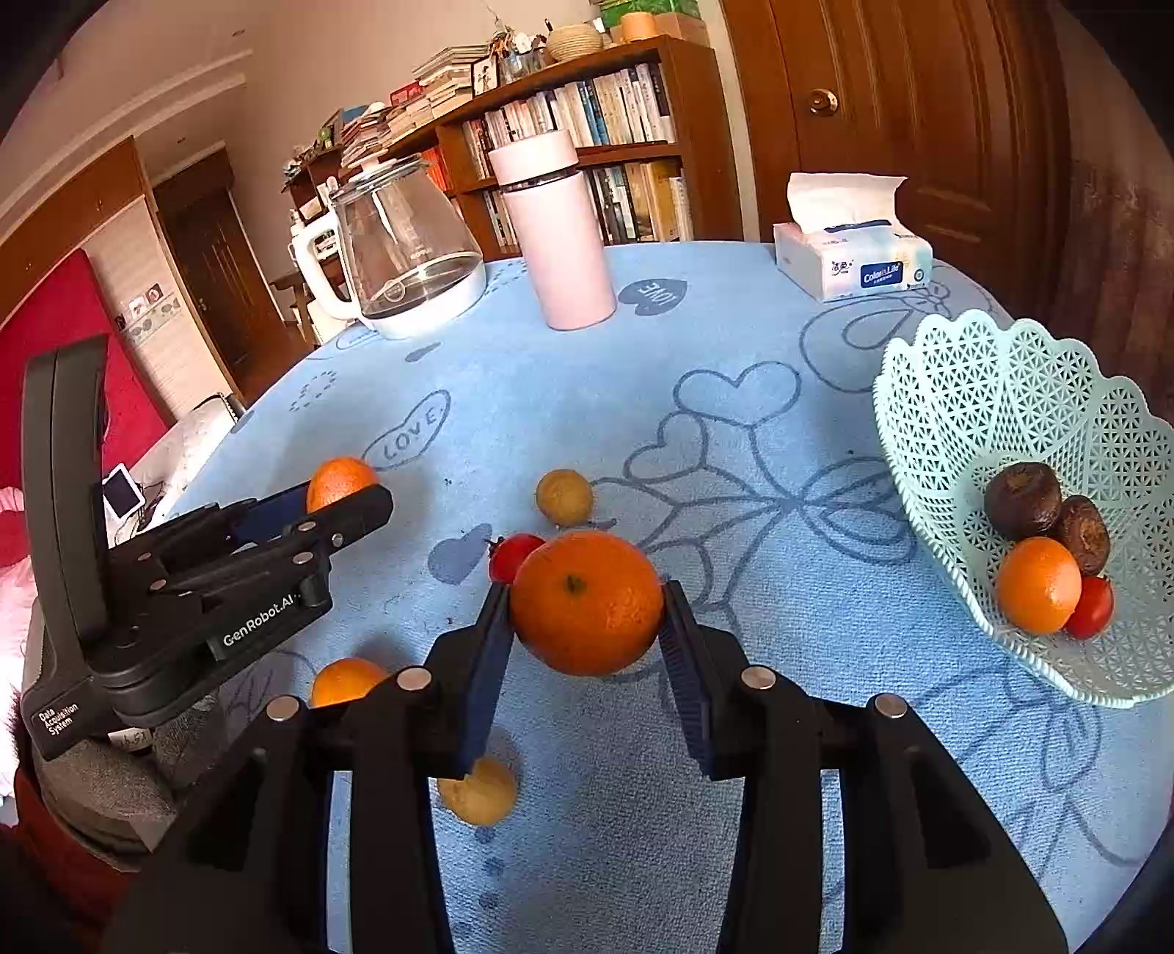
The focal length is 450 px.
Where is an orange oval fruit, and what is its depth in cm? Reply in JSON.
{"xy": [585, 597], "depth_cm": 10.1}
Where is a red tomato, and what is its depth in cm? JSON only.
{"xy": [507, 555], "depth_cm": 18.0}
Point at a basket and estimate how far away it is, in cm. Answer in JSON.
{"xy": [968, 412], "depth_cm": 17.4}
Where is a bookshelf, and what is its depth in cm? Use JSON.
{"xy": [703, 150], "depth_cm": 77.2}
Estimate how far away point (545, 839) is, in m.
0.12
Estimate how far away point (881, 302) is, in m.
0.29
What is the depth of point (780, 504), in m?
0.19
